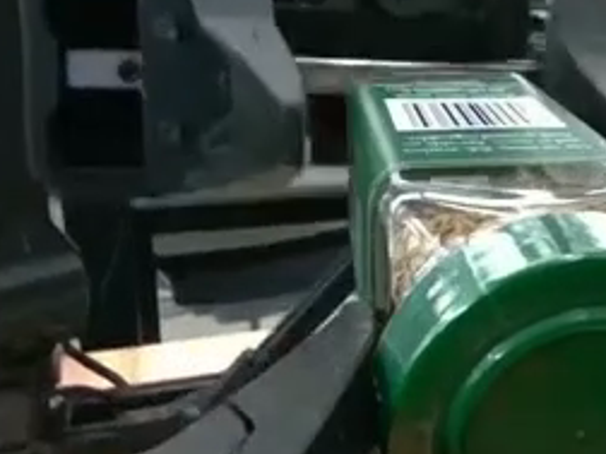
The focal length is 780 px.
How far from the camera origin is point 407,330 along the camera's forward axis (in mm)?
84

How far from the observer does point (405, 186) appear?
4.19 inches

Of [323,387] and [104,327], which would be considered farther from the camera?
[104,327]

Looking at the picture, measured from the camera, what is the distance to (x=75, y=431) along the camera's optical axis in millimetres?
625

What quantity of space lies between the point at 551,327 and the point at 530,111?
57 millimetres

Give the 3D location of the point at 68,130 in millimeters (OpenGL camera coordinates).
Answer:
(-55, 24, -206)

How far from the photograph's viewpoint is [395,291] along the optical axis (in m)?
0.105

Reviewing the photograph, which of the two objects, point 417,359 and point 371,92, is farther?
point 371,92

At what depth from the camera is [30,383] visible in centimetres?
59.9

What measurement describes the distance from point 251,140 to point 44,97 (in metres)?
0.082

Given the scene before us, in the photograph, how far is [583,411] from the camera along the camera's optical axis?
81 millimetres

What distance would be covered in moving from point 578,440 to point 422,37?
0.501ft

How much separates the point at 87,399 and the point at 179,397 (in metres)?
0.068

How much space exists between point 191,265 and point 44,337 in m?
1.121

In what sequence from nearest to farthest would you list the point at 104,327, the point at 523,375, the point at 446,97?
the point at 523,375
the point at 446,97
the point at 104,327

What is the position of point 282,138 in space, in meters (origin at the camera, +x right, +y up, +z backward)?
(-0.003, 0.015, -0.135)

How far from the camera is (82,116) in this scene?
205mm

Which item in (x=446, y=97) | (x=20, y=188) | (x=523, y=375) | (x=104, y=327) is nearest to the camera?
(x=523, y=375)

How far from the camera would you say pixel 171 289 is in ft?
5.483

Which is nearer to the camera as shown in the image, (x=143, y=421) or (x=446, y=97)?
(x=446, y=97)

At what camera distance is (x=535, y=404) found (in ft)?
0.263

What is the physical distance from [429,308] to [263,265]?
1696 mm

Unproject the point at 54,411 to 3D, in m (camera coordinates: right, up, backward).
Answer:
(-0.175, -0.134, -0.622)
